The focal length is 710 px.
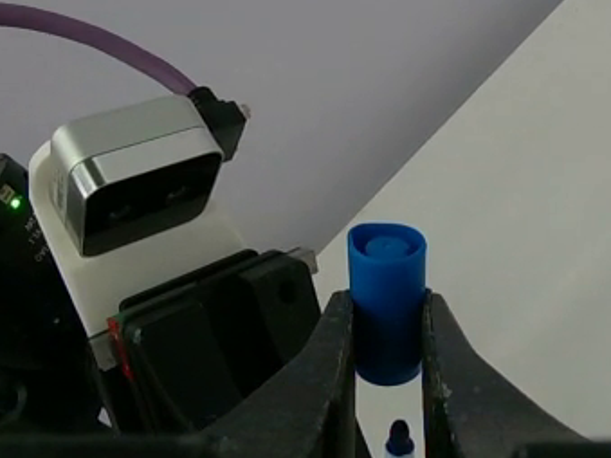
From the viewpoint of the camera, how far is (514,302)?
1.765 ft

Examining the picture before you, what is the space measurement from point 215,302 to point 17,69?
50.8 centimetres

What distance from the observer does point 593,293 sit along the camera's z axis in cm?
49.2

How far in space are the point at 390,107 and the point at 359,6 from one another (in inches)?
4.63

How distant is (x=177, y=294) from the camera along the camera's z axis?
0.22 m

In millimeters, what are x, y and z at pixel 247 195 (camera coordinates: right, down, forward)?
(-60, -36, 771)

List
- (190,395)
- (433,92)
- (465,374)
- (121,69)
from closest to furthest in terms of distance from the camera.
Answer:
(465,374)
(190,395)
(121,69)
(433,92)

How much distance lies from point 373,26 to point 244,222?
253mm

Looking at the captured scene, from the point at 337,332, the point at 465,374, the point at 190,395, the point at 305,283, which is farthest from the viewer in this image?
the point at 305,283

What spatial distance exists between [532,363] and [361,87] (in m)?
0.38

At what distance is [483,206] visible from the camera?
62.8 centimetres

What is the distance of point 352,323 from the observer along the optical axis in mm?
131

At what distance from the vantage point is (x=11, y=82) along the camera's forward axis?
0.66m

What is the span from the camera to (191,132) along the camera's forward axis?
206 millimetres

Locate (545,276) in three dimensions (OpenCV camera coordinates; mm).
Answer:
(187, 37, 531)

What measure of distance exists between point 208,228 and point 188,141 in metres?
0.04

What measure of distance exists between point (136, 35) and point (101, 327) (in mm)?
500

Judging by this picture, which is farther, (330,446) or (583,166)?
(583,166)

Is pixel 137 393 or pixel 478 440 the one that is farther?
pixel 137 393

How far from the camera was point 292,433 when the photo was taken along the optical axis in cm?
8.2

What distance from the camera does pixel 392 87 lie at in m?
0.78

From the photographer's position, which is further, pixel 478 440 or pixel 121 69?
pixel 121 69

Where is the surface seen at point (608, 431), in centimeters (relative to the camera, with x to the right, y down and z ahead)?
(19.0, 12.8, 42.4)
